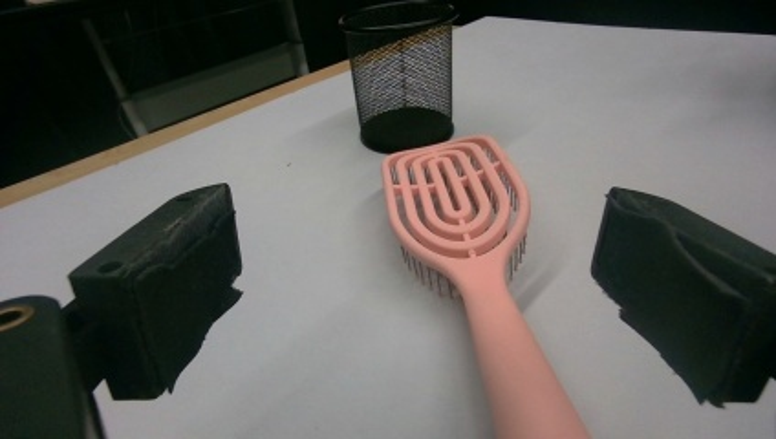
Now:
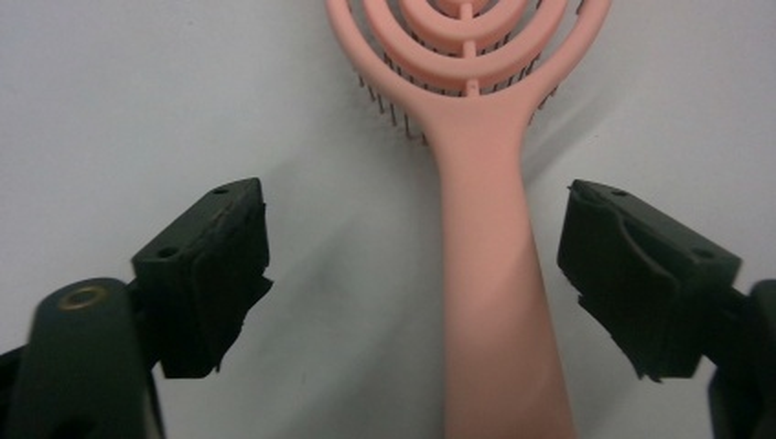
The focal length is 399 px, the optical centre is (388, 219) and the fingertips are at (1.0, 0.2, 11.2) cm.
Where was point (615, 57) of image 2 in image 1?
[554, 245]
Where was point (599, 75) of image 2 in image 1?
[548, 255]
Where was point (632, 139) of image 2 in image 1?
[579, 285]
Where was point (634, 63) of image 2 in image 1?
[566, 247]
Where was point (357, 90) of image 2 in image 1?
[407, 274]
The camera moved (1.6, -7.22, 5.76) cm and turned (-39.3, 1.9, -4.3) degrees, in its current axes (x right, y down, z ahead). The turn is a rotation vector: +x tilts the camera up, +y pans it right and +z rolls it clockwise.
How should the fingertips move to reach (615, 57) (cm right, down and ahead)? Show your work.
In image 1: (554, 245)
Lens distortion: small
With the camera's turn undone = (554, 245) rotated by (39.3, -1.9, 4.3) degrees = (580, -47)
Shift in y = -47 - 57 = -104 px
Pixels from centre = -47 - 219 = -266 px
Depth = (focal length * move down - pixels from centre * move ahead) / shift = (399 * (-7.22) - (-266) * 5.76) / (-104) = (-2880.78 - (-1532.16)) / (-104) = -1348.62 / (-104) = 13.0 cm
Right of the camera: about 7.5 cm
Down from the camera: about -5.4 cm
Offset = (right, down, depth) - fingertips = (7.5, -5.4, 13.0) - (1.0, 0.2, 11.2) = (6.5, -5.6, 1.8) cm
Between the fingers? no
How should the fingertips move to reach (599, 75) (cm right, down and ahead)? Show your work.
In image 1: (548, 255)
Lens distortion: small
With the camera's turn undone = (548, 255) rotated by (39.3, -1.9, 4.3) degrees = (569, -34)
Shift in y = -34 - 75 = -109 px
Pixels from centre = -34 - 219 = -253 px
Depth = (focal length * move down - pixels from centre * move ahead) / shift = (399 * (-7.22) - (-253) * 5.76) / (-109) = (-2880.78 - (-1457.28)) / (-109) = -1423.5 / (-109) = 13.1 cm
Right of the camera = (x - centre x) * depth / focal length = (599 - 388) * 13.1 / 399 = 6.9 cm
Down from the camera = (y - centre y) * depth / focal length = (75 - 219) * 13.1 / 399 = -4.7 cm
Offset = (right, down, depth) - fingertips = (6.9, -4.7, 13.1) - (1.0, 0.2, 11.2) = (5.9, -4.9, 1.9) cm
Between the fingers? no
